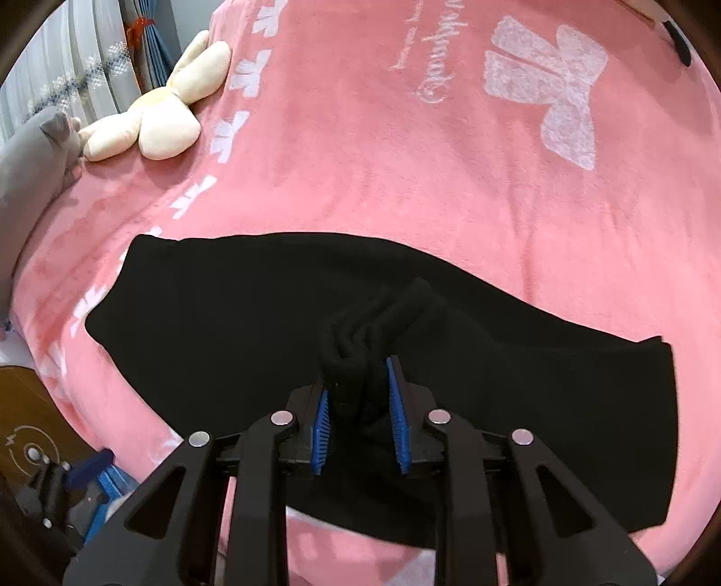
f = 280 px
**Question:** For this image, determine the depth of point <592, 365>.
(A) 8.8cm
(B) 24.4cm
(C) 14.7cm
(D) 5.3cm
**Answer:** C

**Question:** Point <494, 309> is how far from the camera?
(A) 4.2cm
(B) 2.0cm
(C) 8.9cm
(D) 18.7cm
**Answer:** D

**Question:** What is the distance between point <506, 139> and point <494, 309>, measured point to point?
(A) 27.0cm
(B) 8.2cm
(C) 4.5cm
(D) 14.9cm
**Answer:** A

